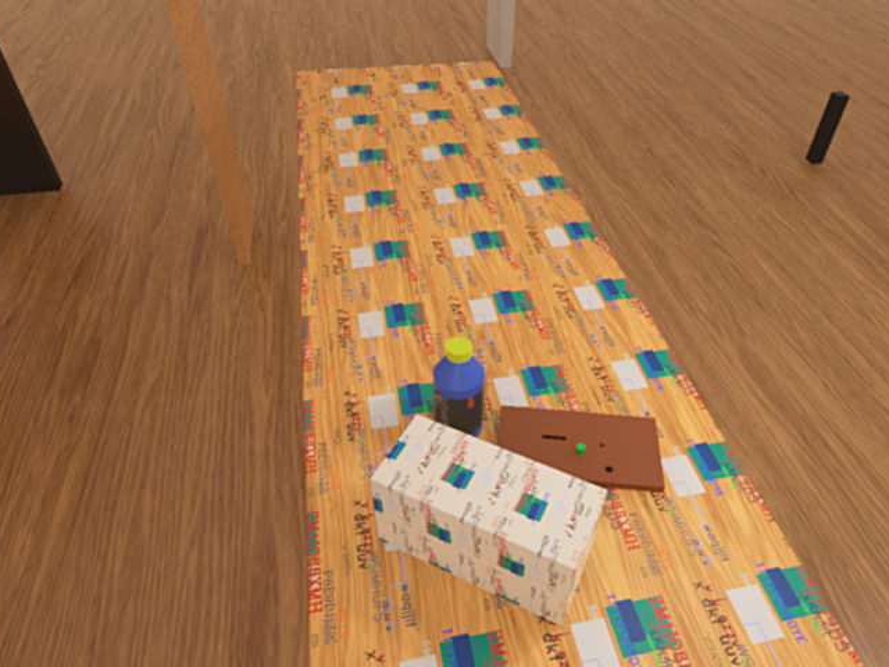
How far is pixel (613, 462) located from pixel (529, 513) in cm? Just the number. 21
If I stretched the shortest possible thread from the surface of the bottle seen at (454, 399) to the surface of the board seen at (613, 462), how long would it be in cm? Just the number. 2
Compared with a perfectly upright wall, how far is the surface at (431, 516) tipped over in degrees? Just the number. 0
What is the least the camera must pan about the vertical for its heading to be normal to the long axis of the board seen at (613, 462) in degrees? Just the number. 7
